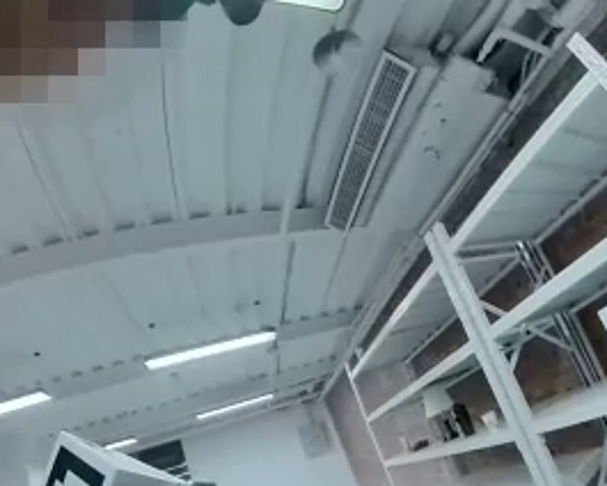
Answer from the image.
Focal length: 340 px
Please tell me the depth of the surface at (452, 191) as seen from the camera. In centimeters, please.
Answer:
222.8 cm
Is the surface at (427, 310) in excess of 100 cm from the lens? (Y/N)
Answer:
Y
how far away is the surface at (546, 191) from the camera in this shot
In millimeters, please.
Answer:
1226 mm
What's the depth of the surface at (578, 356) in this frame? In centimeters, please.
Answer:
127.7 cm
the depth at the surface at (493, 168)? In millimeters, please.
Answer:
2003 mm
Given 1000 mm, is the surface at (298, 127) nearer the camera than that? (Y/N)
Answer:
N
